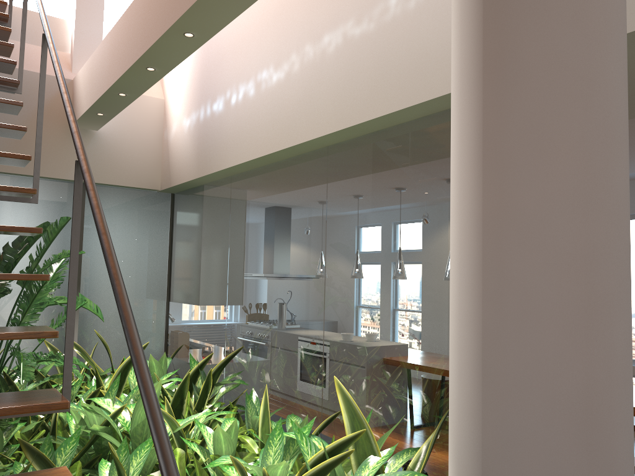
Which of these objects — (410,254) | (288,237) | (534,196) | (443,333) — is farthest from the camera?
(288,237)

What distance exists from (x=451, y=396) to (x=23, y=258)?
413cm

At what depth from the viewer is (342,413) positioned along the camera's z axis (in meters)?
2.00

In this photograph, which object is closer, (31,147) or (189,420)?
(189,420)

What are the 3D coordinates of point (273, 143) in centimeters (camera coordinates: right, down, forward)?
(-26, -56, 328)

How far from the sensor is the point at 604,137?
0.95 metres

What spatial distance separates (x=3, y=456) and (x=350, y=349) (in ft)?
5.46

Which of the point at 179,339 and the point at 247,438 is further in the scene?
the point at 179,339

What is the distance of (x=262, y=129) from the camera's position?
3.40m

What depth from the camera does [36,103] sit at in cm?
432

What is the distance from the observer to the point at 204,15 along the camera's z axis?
2.50 m

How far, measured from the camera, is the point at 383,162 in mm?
2685

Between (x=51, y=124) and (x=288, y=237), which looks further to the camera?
(x=51, y=124)

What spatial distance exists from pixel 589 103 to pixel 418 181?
1541 millimetres

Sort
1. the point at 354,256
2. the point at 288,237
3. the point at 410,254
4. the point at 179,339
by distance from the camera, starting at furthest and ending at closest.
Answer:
1. the point at 179,339
2. the point at 288,237
3. the point at 354,256
4. the point at 410,254

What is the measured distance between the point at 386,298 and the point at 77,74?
3.24 m

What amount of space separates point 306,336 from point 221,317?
1.12m

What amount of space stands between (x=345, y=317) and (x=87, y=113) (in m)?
2.60

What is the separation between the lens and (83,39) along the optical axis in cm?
459

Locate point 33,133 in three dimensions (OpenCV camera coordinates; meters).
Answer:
(-2.22, -0.82, 4.30)

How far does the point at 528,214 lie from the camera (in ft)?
3.09

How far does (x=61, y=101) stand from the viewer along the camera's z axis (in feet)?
14.5

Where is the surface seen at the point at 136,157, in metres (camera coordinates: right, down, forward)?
(-1.56, -0.69, 4.76)
